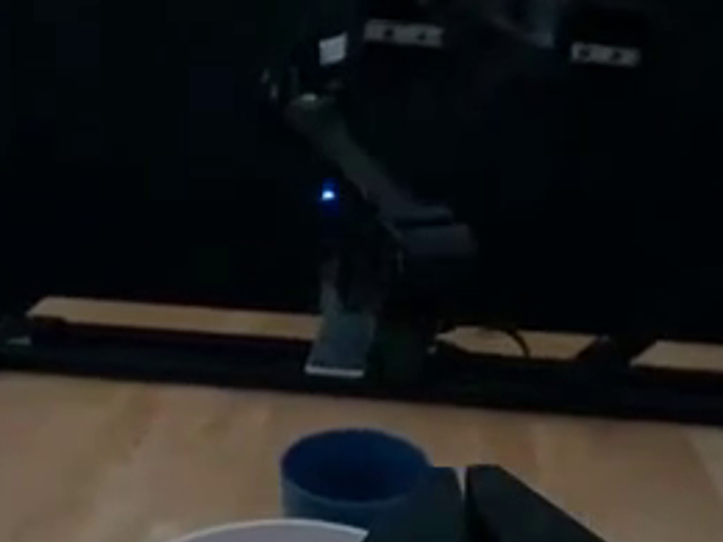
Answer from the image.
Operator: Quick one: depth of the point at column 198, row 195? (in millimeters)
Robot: Estimated at 1169 millimeters.
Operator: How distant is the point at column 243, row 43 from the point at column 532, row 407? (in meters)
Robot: About 0.587 meters.
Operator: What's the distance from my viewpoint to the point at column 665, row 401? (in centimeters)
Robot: I'd estimate 78.5 centimeters.
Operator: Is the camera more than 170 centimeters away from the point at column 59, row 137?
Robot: No.
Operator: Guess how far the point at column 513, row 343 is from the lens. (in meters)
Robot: 0.915 meters.
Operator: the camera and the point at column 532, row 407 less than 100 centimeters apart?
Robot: Yes.
